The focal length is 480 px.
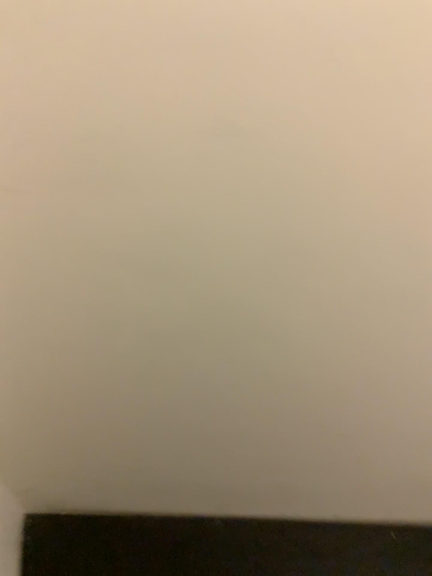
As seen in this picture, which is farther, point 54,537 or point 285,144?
point 54,537

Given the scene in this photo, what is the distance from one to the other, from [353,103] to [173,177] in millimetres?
253

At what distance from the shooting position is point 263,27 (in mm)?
549

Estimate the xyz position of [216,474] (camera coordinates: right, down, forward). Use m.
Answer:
(0.00, 0.46, 1.15)

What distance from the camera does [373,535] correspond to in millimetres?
1177

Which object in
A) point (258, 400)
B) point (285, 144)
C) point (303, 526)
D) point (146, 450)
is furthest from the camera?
point (303, 526)

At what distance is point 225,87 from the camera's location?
1.95 feet

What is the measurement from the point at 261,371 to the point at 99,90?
0.56m

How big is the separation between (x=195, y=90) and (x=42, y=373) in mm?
646

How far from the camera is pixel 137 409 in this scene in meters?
1.01

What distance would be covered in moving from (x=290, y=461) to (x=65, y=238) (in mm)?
703

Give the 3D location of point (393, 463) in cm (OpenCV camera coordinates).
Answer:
(39, 40, 106)

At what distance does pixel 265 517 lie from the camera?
123 centimetres

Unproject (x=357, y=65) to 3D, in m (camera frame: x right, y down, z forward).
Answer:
(0.17, -0.25, 0.57)

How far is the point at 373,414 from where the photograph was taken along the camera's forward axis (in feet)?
3.16

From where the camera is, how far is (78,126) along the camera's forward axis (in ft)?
2.10

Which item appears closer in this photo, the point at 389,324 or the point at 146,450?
the point at 389,324

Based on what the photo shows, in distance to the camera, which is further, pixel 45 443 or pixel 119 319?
pixel 45 443

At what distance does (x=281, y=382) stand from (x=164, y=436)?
315 mm

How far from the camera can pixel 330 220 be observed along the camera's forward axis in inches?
27.4

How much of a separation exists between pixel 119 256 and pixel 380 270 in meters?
0.41

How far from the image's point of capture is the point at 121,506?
1.28m

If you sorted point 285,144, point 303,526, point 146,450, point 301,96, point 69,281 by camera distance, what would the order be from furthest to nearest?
point 303,526 > point 146,450 > point 69,281 > point 285,144 > point 301,96
